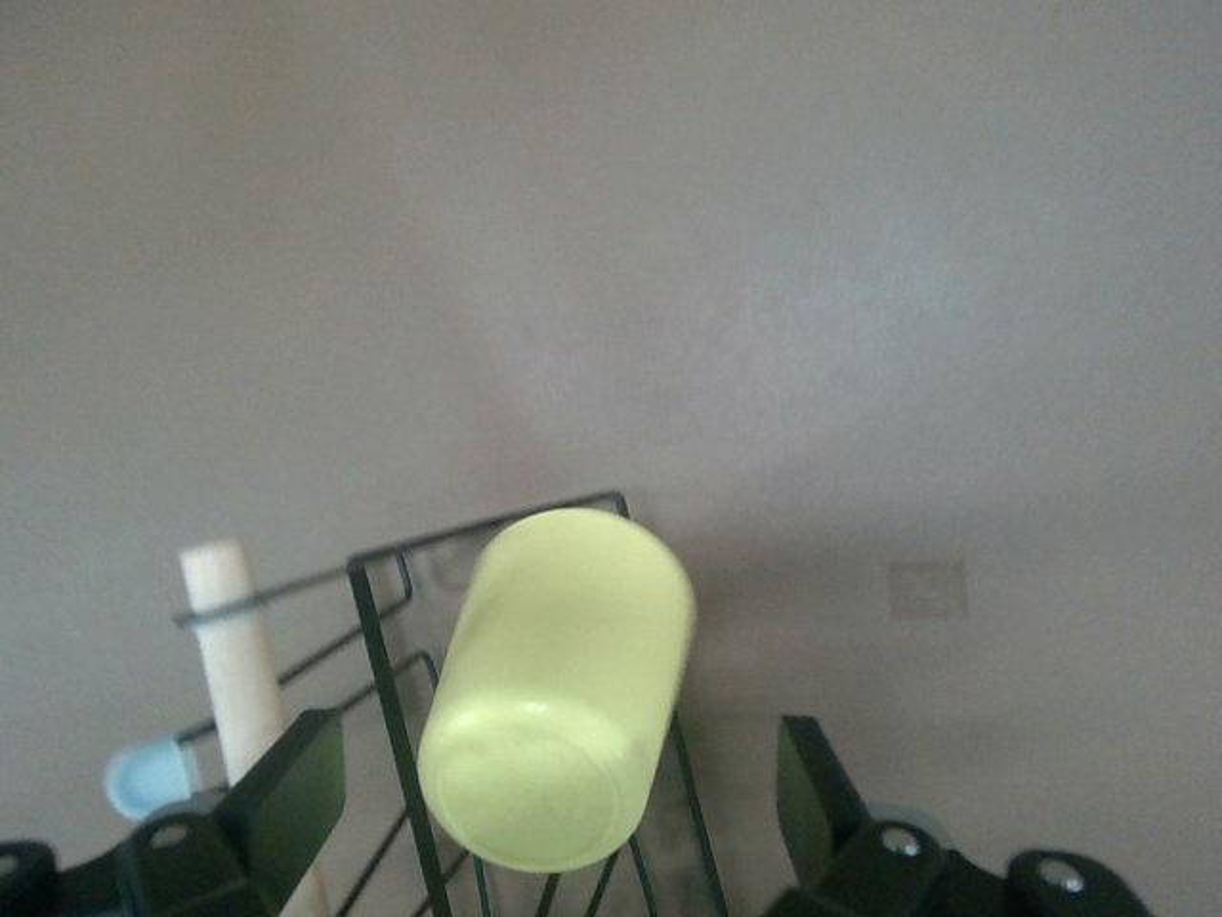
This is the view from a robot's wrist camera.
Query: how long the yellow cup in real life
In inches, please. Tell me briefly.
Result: My estimate is 3.4 in.
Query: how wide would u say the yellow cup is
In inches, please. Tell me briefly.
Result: 2.1 in or so.
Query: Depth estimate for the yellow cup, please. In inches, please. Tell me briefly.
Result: About 6.0 in.
